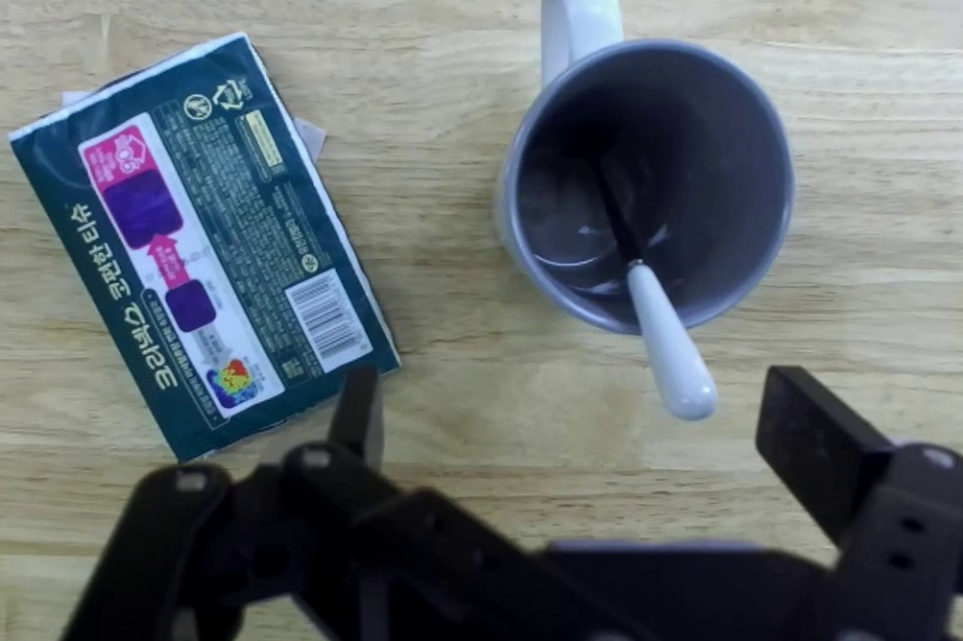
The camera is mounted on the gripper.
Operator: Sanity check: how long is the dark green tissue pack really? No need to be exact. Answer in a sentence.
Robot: My estimate is 0.16 meters.
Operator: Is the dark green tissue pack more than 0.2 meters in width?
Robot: no
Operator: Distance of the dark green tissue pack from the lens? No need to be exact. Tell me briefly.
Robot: Somewhere near 0.30 meters.
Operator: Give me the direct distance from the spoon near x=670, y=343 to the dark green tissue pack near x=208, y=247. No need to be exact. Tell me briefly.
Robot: Close to 0.20 meters.
